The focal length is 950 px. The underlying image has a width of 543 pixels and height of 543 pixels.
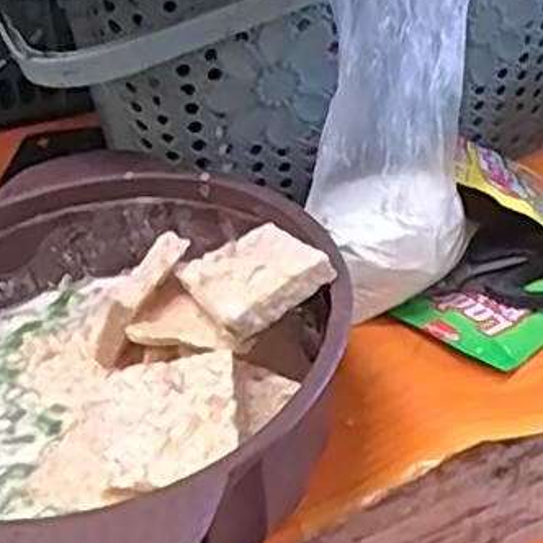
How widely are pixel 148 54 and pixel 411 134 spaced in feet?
0.427

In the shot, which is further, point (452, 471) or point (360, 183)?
point (360, 183)

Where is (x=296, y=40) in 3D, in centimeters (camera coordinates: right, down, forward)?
(1.3, -11.6, 47.0)

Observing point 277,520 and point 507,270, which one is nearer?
point 277,520

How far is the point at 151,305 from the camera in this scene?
40.8 centimetres

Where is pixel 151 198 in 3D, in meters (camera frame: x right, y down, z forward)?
(-0.059, -0.036, 0.467)

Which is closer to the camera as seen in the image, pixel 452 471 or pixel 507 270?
pixel 452 471

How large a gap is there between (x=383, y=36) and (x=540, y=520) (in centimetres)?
23.7

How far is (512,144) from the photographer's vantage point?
593 mm

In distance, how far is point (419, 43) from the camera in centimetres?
42.5

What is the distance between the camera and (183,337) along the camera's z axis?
388mm

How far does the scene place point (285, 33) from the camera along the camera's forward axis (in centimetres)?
46.3

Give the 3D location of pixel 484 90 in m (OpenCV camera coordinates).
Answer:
(0.127, -0.107, 0.553)

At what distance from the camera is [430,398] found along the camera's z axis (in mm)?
423

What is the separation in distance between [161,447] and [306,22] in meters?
0.221

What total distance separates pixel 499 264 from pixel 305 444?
6.41 inches

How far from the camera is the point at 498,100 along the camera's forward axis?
562mm

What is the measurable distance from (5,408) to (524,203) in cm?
26.0

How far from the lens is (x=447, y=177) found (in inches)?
16.97

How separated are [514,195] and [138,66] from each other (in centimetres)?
19.7

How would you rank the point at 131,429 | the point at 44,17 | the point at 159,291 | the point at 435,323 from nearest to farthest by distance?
the point at 131,429
the point at 159,291
the point at 435,323
the point at 44,17

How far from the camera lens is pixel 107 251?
486mm

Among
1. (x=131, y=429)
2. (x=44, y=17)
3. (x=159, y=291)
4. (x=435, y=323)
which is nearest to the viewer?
(x=131, y=429)
